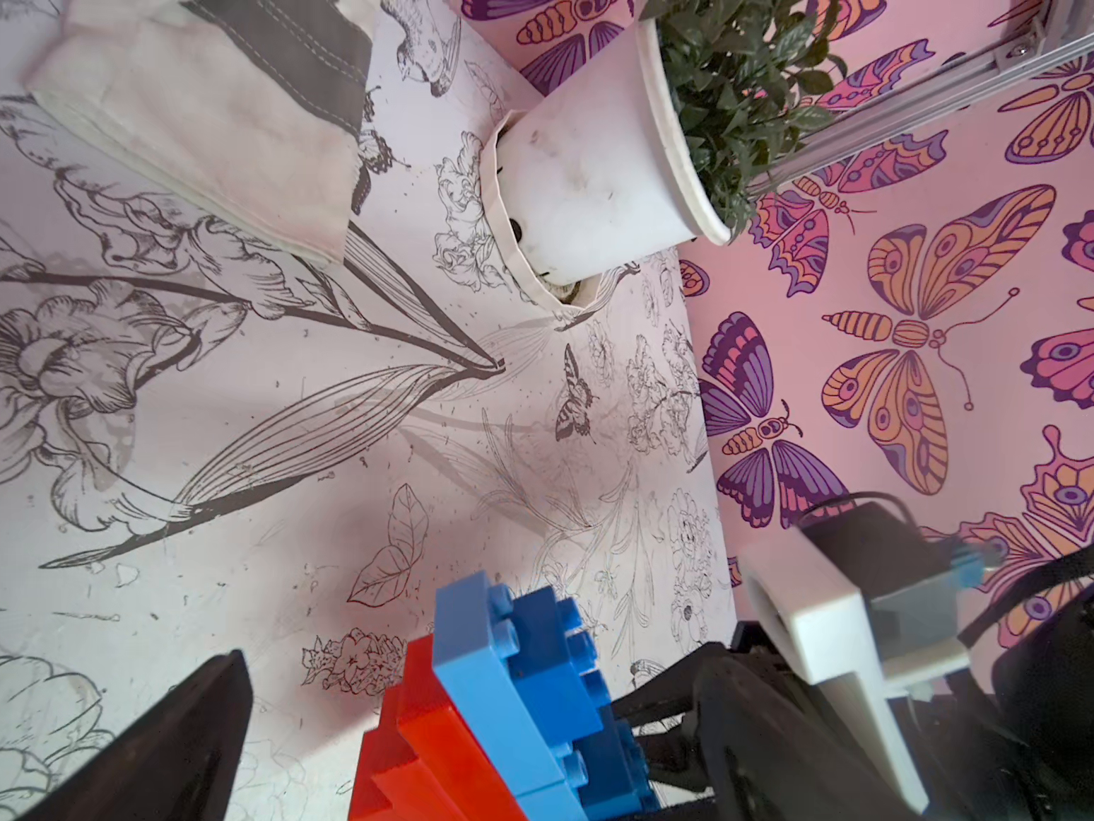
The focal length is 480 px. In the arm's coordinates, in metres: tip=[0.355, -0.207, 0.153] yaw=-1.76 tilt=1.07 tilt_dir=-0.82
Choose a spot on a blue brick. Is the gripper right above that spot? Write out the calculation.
Blue brick: pixel (618, 790)
Where the gripper would land: (210, 636)
Offset right in the picture ≈ 0.104 m
Offset up in the picture ≈ -0.048 m
Picture right, in the arm's axes = (cos(yaw), sin(yaw)) = (cos(-1.76), sin(-1.76)) = (-0.188, -0.982)
Picture up, in the arm's axes = (-sin(yaw), cos(yaw)) = (0.982, -0.188)
Move = offset right × picture right + offset up × picture up = 0.104 × (-0.188, -0.982) + (-0.048) × (0.982, -0.188) = (-0.067, -0.093) m
Target = tip + move = (0.355, -0.207) + (-0.067, -0.093) = (0.288, -0.300) m
Distance to move = √((-0.067)² + (-0.093)²) = 0.115 m
Lined up (within 0.02 m)? 0.115 ≥ 0.02, so no
